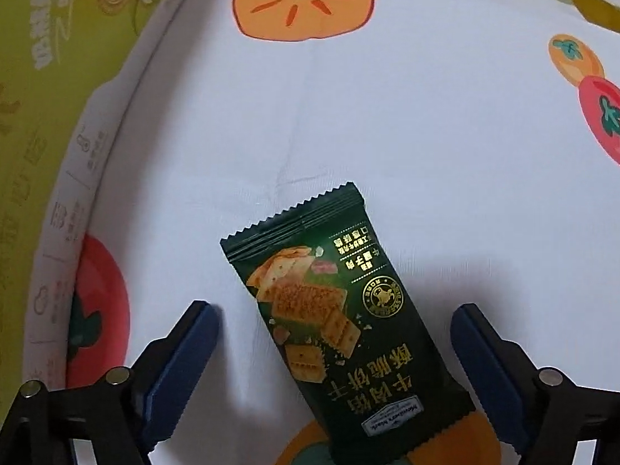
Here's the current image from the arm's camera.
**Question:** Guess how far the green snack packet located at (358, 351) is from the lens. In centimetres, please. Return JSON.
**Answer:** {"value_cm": 9.9}

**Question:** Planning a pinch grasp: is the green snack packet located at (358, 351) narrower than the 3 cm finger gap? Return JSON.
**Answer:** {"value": false}

